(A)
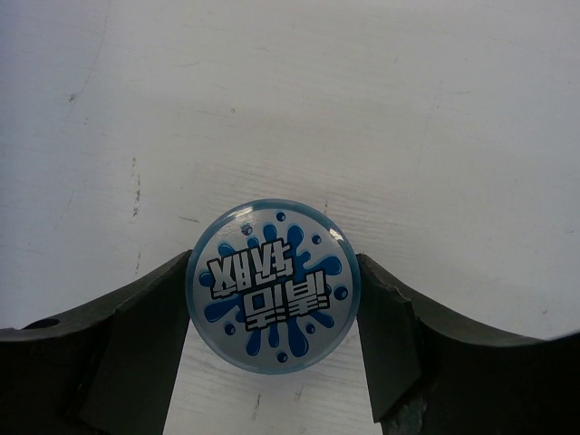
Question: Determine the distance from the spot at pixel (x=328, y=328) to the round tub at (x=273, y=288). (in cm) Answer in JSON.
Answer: {"estimate_cm": 2.4}

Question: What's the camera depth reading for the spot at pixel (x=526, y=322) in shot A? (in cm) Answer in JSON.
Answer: {"estimate_cm": 19.4}

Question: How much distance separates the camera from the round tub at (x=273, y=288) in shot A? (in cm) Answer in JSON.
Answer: {"estimate_cm": 12.7}

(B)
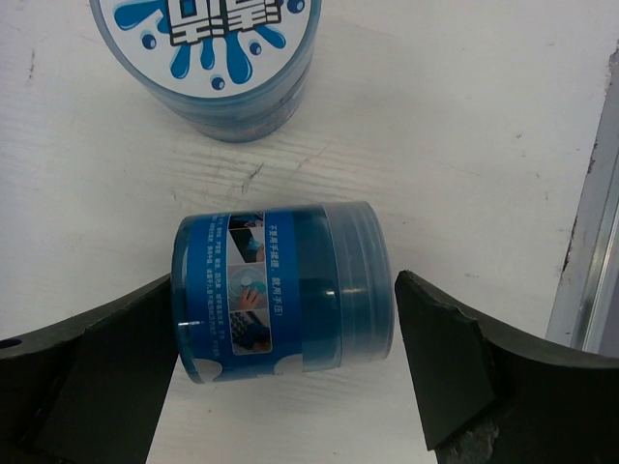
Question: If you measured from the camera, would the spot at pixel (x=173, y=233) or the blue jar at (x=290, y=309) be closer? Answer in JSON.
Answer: {"estimate": "blue jar at (x=290, y=309)"}

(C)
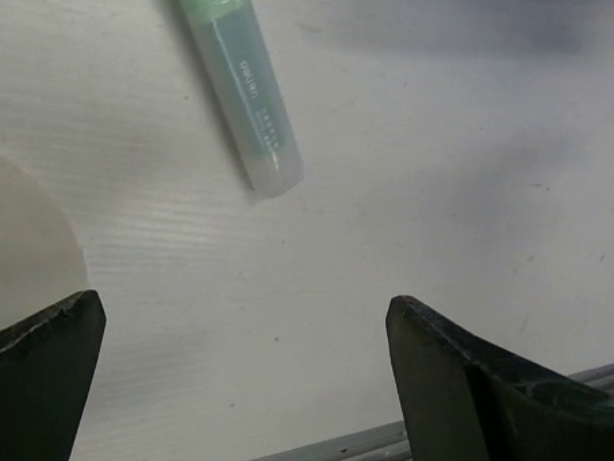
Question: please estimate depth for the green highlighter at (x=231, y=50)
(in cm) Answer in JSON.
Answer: {"estimate_cm": 18.4}

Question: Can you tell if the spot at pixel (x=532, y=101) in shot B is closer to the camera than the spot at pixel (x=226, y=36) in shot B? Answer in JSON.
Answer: {"estimate": false}

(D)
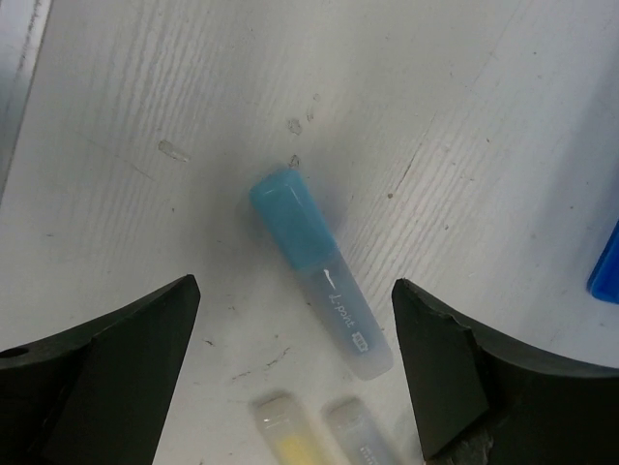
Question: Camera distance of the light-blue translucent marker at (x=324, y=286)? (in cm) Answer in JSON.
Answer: {"estimate_cm": 17.5}

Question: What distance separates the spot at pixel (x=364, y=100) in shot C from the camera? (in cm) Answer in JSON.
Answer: {"estimate_cm": 24.5}

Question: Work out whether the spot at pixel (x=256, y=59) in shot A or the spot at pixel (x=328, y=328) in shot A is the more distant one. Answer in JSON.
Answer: {"estimate": "spot at pixel (x=256, y=59) in shot A"}

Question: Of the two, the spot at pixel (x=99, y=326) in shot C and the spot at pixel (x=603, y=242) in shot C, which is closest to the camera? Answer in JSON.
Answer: {"estimate": "spot at pixel (x=99, y=326) in shot C"}

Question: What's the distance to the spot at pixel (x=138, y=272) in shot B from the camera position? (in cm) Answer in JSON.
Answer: {"estimate_cm": 17.6}

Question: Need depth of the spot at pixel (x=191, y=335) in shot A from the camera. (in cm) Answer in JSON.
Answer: {"estimate_cm": 19.7}

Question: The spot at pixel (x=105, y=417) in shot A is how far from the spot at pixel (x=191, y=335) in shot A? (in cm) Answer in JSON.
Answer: {"estimate_cm": 12.4}

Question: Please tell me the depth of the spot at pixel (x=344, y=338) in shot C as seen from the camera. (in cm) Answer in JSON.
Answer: {"estimate_cm": 28.4}

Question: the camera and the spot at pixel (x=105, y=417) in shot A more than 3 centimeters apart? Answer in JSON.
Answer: {"estimate": true}

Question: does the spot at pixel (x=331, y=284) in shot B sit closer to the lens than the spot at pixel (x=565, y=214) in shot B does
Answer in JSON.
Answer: {"estimate": true}

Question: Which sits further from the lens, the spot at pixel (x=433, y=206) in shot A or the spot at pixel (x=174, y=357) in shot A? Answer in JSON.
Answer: {"estimate": "spot at pixel (x=433, y=206) in shot A"}

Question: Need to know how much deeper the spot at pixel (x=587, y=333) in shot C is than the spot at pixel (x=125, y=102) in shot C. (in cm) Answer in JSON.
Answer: {"estimate_cm": 27.7}

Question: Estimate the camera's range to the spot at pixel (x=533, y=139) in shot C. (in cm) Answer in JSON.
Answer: {"estimate_cm": 33.2}

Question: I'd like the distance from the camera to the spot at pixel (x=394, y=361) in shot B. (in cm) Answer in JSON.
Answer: {"estimate_cm": 19.2}

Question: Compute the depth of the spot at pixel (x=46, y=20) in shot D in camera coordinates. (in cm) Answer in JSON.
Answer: {"estimate_cm": 13.8}

